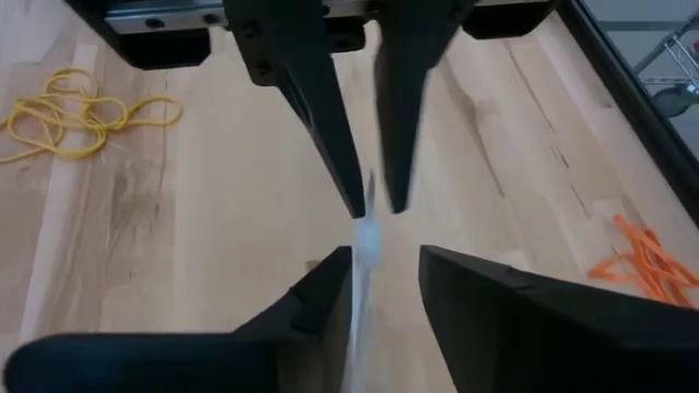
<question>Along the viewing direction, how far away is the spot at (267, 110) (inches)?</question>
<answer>Approx. 12.3 in</answer>
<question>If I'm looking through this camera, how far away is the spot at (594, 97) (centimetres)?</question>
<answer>Approx. 38.4 cm</answer>
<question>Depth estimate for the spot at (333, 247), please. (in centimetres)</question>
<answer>Approx. 26.6 cm</answer>
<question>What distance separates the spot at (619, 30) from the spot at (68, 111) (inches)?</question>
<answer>Approx. 88.9 in</answer>
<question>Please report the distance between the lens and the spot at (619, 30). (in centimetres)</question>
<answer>Approx. 173.0 cm</answer>
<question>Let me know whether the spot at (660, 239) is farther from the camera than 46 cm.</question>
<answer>No</answer>
